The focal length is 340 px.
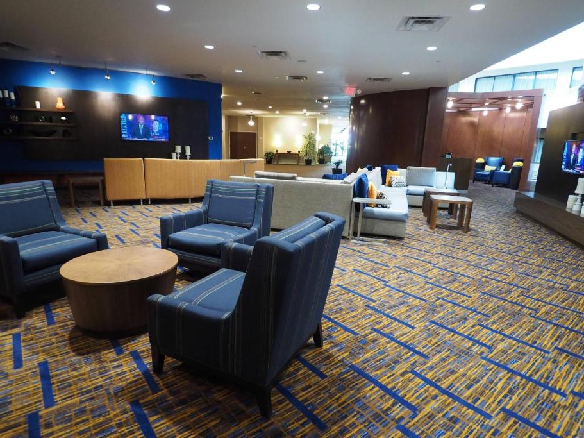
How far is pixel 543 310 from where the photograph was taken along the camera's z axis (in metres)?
2.91

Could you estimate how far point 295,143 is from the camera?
64.8ft

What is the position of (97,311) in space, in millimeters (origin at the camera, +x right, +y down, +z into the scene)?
(-1230, 585, 2149)

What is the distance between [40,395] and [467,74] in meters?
8.90

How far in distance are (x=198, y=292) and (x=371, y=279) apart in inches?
78.7

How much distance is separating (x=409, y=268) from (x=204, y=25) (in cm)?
426

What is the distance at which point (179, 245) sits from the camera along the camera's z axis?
3.12m

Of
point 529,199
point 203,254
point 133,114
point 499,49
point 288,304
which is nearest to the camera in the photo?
point 288,304

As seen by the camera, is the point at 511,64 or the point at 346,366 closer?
the point at 346,366

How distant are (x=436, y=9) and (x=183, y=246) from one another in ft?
12.9

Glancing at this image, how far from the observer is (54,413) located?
1614 millimetres

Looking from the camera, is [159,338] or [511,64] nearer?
[159,338]

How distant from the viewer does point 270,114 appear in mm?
18288

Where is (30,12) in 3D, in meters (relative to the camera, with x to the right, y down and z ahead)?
(-3.50, -2.76, 4.53)

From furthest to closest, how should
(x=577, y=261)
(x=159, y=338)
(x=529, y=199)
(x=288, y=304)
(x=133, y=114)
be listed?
(x=133, y=114)
(x=529, y=199)
(x=577, y=261)
(x=159, y=338)
(x=288, y=304)

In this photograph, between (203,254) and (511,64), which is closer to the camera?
(203,254)

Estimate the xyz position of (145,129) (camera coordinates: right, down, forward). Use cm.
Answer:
(-373, -229, 867)

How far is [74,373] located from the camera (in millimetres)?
1899

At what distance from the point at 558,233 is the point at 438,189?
2329 millimetres

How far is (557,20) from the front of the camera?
4.31m

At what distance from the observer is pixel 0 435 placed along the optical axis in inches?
58.4

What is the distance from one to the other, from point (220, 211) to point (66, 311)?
1610 millimetres

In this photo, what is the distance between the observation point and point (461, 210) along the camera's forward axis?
586cm
